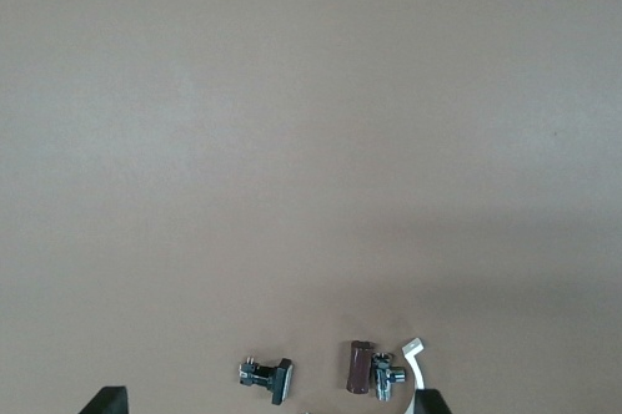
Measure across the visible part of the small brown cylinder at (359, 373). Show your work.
Physical size ≈ 6.6 cm
Edges: (357, 393), (363, 341)
Apparent size = √((363 − 357)² + (393 − 341)²) = 52 px
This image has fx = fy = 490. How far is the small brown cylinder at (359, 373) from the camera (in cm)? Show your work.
Depth = focal length × physical size ÷ apparent size = 490 × 6.6 ÷ 52 = 62.2 cm
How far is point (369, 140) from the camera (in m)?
0.592
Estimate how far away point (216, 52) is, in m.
0.580
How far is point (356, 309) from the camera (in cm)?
61.9
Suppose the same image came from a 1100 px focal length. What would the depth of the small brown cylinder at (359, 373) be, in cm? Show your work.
Depth = focal length × physical size ÷ apparent size = 1100 × 6.6 ÷ 52 = 139.6 cm
